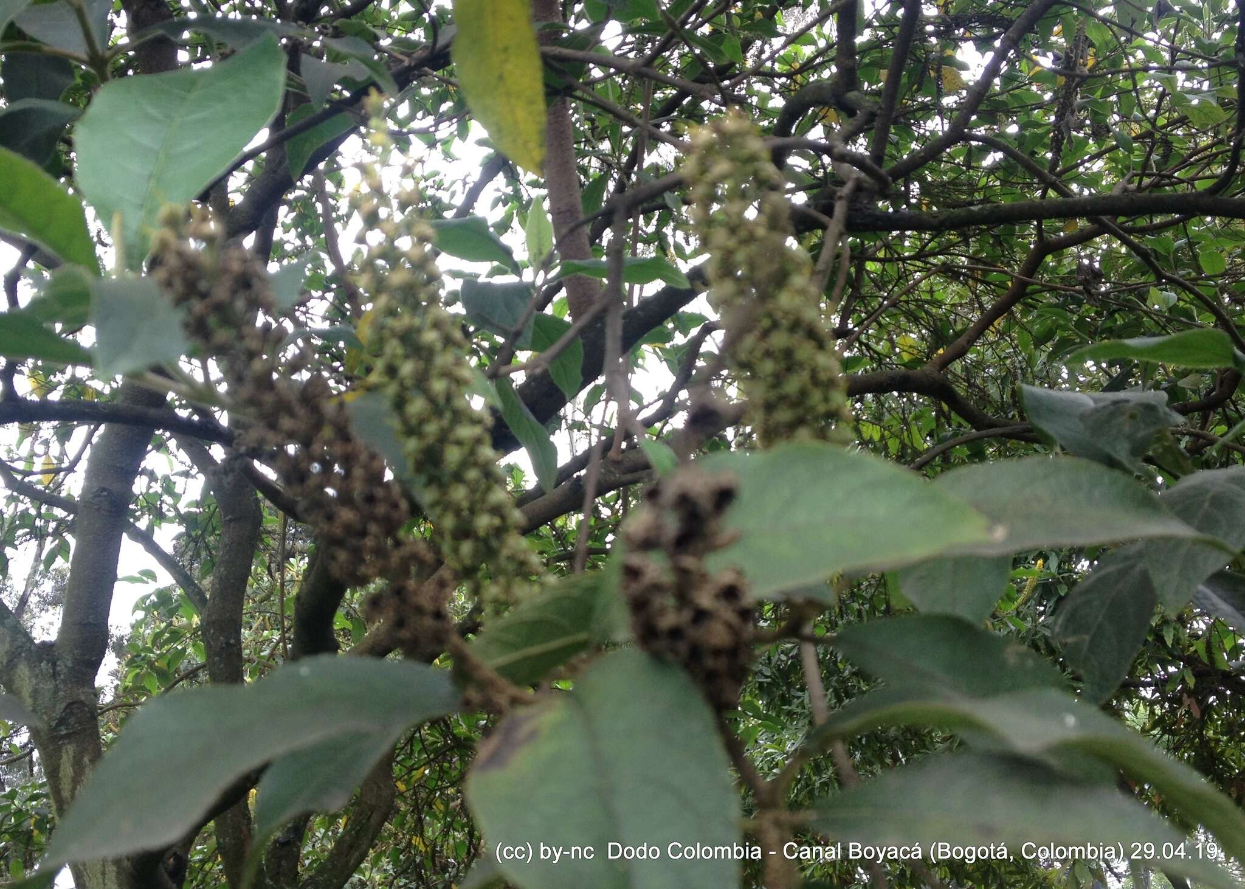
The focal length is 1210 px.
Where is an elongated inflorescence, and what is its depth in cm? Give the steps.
Position in the image: (441, 405)
Endpoints: (370, 169), (497, 603)
Apparent size = √((497 − 370)² + (603 − 169)²) = 452 px
True size ≈ 11.4 cm
Distance = focal length × true size ÷ apparent size = 1210 × 11.4 ÷ 452 = 30.5 cm
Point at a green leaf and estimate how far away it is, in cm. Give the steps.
Position in the image: (996, 811)
Endpoints: (817, 807), (1231, 882)
Apparent size = √((1231 − 817)² + (882 − 807)²) = 421 px
True size ≈ 8.9 cm
Distance = focal length × true size ÷ apparent size = 1210 × 8.9 ÷ 421 = 25.6 cm
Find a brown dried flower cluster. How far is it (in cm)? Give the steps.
Position in the image: (301, 427)
Endpoints: (171, 214), (439, 647)
Apparent size = √((439 − 171)² + (647 − 214)²) = 509 px
True size ≈ 12.5 cm
Distance = focal length × true size ÷ apparent size = 1210 × 12.5 ÷ 509 = 29.7 cm
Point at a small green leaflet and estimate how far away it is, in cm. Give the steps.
Position in the image: (172, 135)
Endpoints: (87, 199), (281, 53)
Apparent size = √((281 − 87)² + (199 − 53)²) = 243 px
True size ≈ 7.0 cm
Distance = focal length × true size ÷ apparent size = 1210 × 7.0 ÷ 243 = 34.9 cm
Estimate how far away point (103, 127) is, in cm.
34.6
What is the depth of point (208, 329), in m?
0.29
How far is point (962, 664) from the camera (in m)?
0.29
